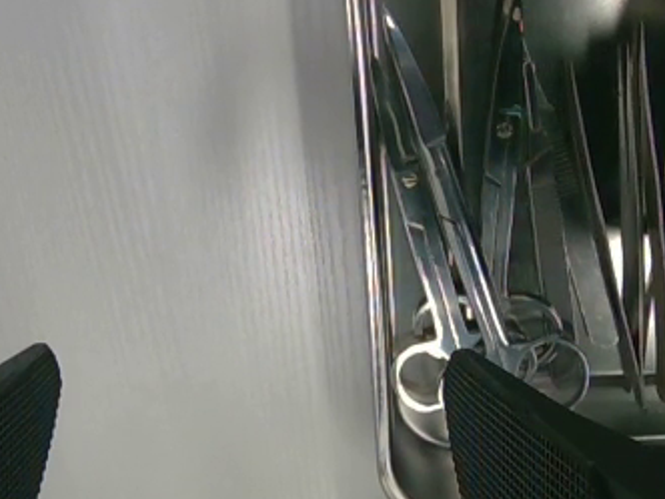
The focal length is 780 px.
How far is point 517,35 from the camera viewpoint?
26.7 centimetres

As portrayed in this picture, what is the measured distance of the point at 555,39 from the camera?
0.267 meters

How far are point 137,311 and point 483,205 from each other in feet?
0.453

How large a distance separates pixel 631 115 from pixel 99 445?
24.3cm

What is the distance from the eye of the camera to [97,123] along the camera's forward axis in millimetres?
281

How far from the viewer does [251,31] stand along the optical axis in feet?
0.886

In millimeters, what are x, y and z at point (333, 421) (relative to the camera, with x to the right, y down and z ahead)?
(0, 69, 316)

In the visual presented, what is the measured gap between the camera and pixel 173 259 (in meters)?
0.297

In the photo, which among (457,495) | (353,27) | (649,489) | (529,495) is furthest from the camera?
(457,495)

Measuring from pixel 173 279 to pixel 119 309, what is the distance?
0.086 feet

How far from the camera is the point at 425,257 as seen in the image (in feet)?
0.945

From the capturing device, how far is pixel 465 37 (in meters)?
0.268

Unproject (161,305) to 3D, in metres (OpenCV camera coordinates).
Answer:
(-0.068, 0.022, 0.303)

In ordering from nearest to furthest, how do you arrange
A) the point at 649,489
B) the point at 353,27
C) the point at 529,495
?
1. the point at 649,489
2. the point at 529,495
3. the point at 353,27

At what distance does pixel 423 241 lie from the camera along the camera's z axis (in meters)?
0.286

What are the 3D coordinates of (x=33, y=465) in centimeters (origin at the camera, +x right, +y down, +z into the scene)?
(-5.1, 3.7, 12.8)

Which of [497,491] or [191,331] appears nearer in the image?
[497,491]

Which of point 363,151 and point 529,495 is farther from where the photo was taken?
point 363,151

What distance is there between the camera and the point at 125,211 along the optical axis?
0.291m

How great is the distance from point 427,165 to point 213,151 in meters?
0.077

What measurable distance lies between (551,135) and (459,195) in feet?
0.120

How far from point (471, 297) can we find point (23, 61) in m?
0.184

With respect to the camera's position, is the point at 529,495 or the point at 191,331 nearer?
the point at 529,495
